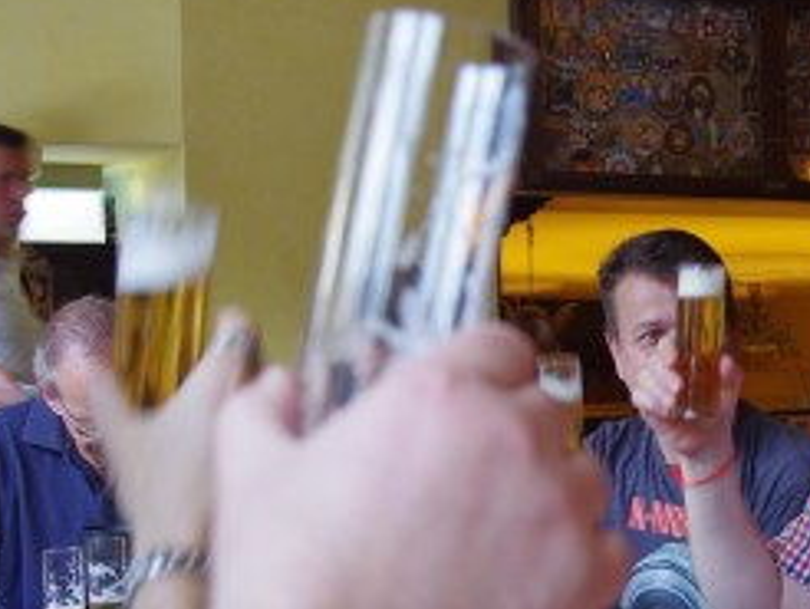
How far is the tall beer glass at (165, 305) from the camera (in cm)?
99.0
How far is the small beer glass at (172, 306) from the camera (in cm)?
99.0
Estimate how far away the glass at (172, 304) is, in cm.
99.0
